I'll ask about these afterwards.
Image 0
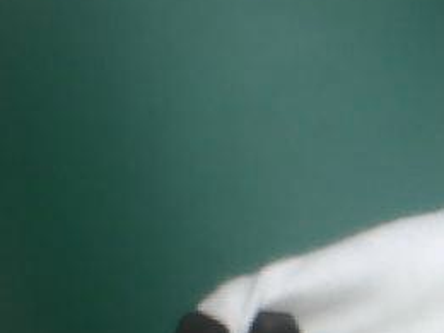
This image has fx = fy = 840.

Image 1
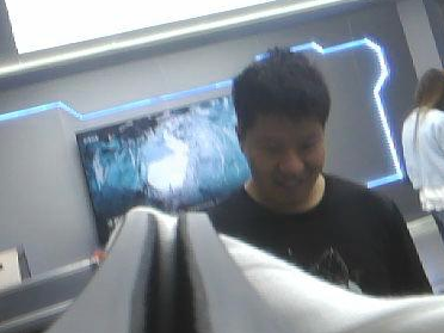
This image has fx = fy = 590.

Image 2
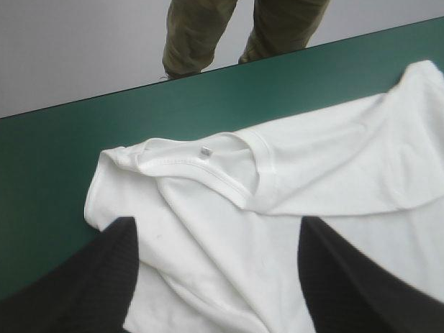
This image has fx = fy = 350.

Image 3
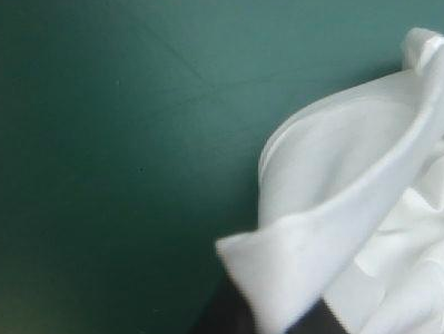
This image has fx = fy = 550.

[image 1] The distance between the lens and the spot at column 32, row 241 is 222.5 inches.
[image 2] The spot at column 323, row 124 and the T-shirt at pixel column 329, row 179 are 3.0 inches apart.
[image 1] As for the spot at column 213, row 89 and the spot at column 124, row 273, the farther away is the spot at column 213, row 89.
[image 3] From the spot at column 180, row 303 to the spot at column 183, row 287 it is 0.3 inches.
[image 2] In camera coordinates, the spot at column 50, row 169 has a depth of 17.1 inches.
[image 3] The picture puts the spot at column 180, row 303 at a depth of 12.3 inches.
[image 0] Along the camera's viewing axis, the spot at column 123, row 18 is 21.9 inches out.
